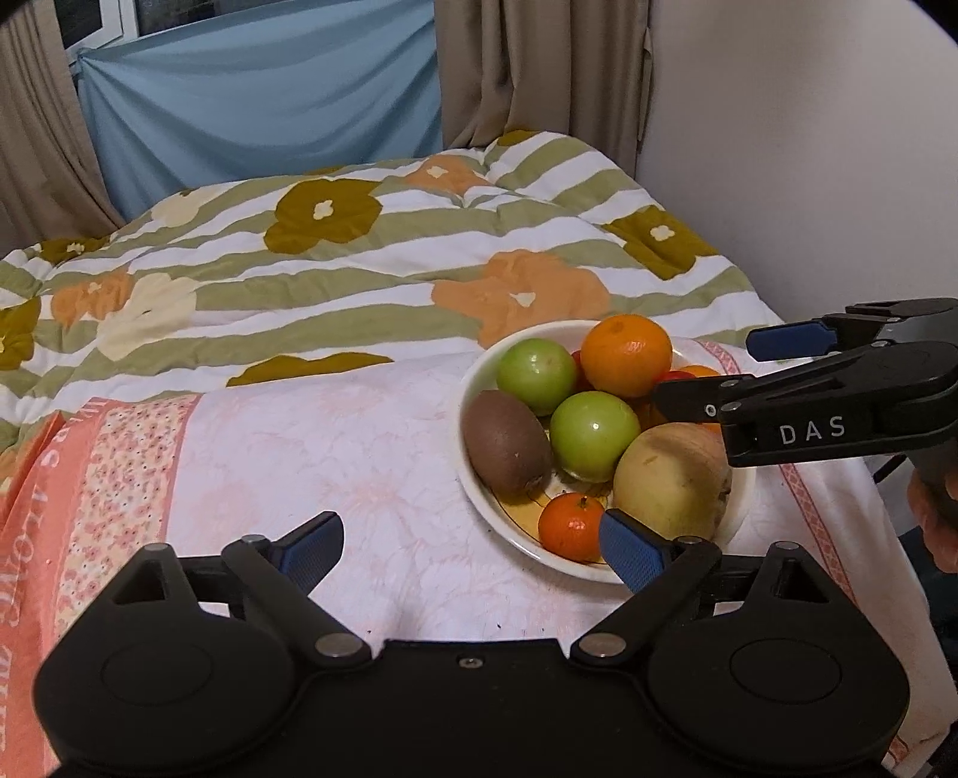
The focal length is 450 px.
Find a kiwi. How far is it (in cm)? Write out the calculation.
Location: (506, 441)
Edges: (471, 398), (539, 492)
Apparent size = √((539 - 471)² + (492 - 398)²) = 116 px
Physical size ≈ 6.9 cm
Distance = focal length · physical size / apparent size = 450 · 6.9 / 116 = 26.8 cm
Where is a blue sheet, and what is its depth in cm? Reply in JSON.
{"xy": [258, 90], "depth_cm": 95.1}
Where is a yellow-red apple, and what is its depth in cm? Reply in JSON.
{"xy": [673, 479], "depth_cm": 19.4}
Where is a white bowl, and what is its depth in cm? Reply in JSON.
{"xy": [479, 365], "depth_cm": 29.5}
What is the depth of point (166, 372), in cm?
61.3
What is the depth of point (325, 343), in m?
0.62
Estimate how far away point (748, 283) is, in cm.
63.7
